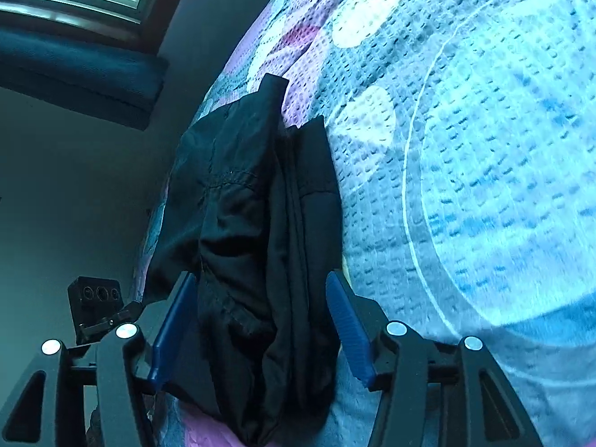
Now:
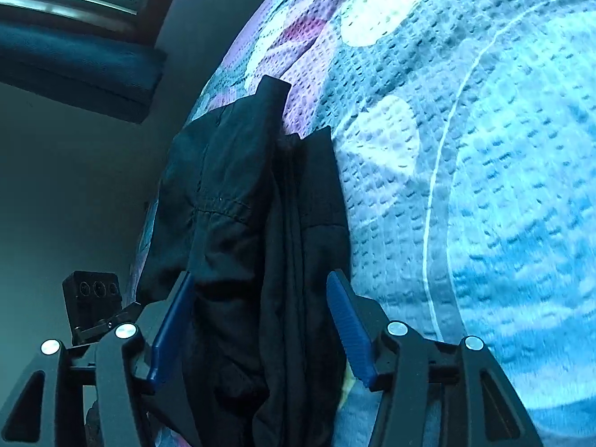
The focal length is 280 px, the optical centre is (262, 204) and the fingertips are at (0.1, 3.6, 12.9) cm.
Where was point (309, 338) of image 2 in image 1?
[312, 286]
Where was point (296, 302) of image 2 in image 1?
[298, 252]
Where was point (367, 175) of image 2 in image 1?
[354, 151]
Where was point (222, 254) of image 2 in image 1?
[232, 216]
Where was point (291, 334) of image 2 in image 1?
[295, 278]
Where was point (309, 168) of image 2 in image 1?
[305, 149]
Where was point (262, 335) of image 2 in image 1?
[269, 280]
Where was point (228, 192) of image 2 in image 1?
[237, 166]
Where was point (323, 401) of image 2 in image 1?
[325, 346]
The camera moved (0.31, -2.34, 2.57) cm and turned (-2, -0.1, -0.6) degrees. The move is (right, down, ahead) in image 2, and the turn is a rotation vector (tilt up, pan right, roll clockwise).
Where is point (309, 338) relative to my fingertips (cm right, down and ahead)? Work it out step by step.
In image 1: (312, 286)
Lens distortion: too large to triangulate
Depth by eye ≈ 12.6 cm
Right of the camera ≈ 2.4 cm
Down from the camera ≈ 6.7 cm
Offset = (right, down, depth) - fingertips = (2.4, 6.7, 12.6) - (0.1, 3.6, 12.9) = (2.3, 3.1, -0.3) cm
Between the fingers? no
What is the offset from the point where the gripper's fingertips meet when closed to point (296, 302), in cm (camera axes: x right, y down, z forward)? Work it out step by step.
In image 1: (298, 252)
Lens distortion: small
With the camera's turn undone = (298, 252) rotated by (2, 0.1, 0.6) degrees = (298, 242)
Parallax in y = 242 - 302 = -60 px
Pixels from centre = 242 - 204 = 38 px
Depth = (focal length · move down - pixels from centre · move ahead) / parallax = (280 · (-2.34) - 38 · 2.57) / (-60) = (-655.2 - 97.66) / (-60) = -752.86 / (-60) = 12.5 cm
Right of the camera ≈ 1.6 cm
Down from the camera ≈ 4.6 cm
Offset = (right, down, depth) - fingertips = (1.6, 4.6, 12.5) - (0.1, 3.6, 12.9) = (1.5, 1.0, -0.4) cm
Between the fingers? yes
